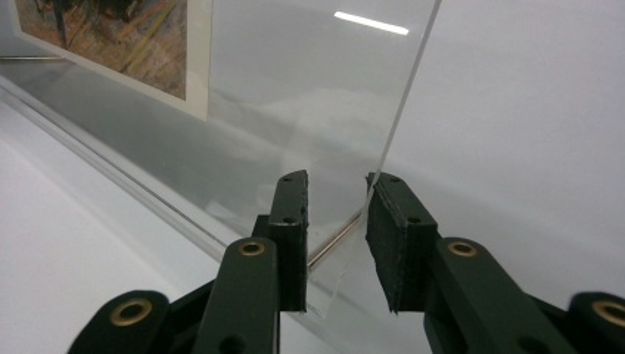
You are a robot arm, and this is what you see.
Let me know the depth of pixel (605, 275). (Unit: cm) 13.6
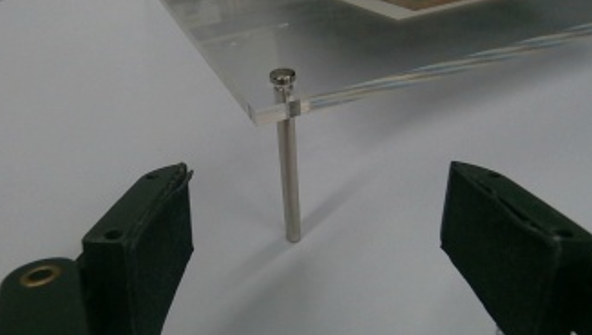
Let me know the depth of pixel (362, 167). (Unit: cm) 18.5
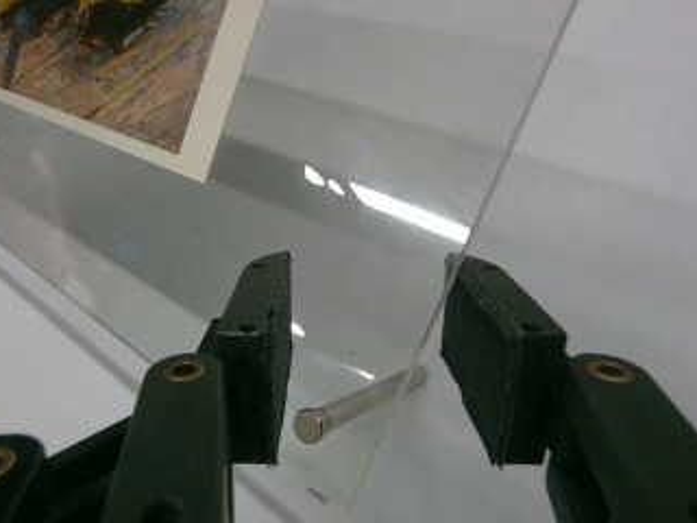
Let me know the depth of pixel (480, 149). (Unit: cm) 22.6
